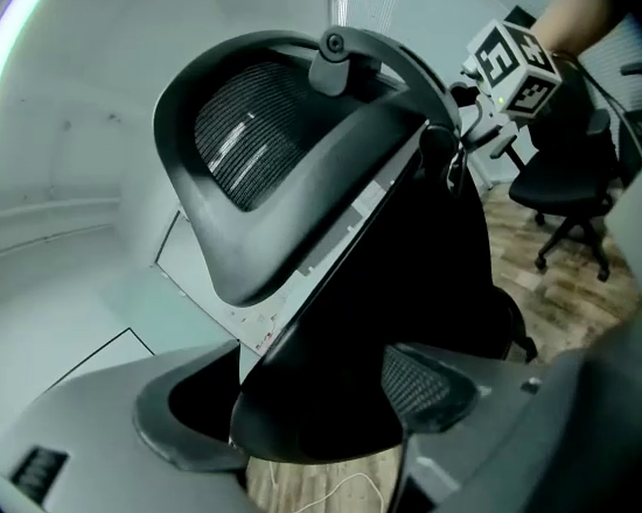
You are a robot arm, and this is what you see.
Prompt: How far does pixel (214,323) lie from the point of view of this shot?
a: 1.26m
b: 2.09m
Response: b: 2.09m

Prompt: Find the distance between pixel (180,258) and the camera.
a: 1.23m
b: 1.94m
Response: b: 1.94m

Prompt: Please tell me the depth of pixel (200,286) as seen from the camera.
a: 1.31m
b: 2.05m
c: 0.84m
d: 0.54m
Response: b: 2.05m

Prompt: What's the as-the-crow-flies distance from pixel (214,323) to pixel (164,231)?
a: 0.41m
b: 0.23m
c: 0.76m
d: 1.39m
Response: d: 1.39m

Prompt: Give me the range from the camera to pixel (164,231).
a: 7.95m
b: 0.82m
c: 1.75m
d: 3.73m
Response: c: 1.75m

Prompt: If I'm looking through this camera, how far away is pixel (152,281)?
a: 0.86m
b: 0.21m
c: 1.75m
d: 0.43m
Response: c: 1.75m

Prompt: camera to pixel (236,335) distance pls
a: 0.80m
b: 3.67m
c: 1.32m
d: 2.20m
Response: d: 2.20m

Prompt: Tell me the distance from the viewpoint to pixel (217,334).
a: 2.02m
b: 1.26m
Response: a: 2.02m

